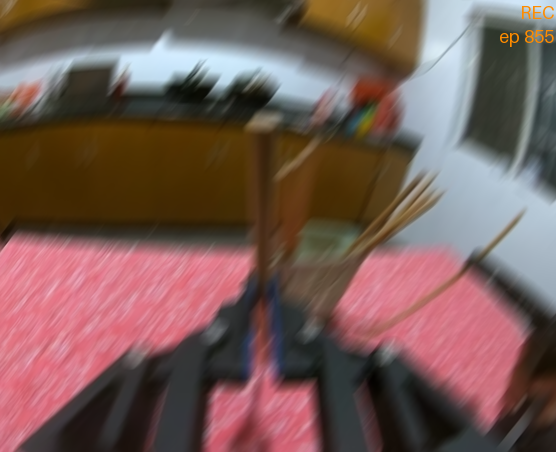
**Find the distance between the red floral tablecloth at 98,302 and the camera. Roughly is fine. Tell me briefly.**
About 11 in.

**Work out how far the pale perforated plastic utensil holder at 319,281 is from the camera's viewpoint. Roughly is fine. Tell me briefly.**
Looks like 12 in.

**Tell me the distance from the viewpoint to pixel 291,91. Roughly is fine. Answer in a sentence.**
That's 70 in.

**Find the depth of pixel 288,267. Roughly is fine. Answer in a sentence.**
It's about 10 in away.

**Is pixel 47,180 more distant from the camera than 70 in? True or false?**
False

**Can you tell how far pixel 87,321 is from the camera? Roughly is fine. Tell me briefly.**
Approximately 10 in.

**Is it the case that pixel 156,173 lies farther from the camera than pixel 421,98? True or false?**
False

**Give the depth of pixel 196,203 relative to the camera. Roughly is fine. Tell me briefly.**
Around 56 in.

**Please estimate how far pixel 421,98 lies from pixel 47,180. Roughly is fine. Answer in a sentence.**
My estimate is 108 in.

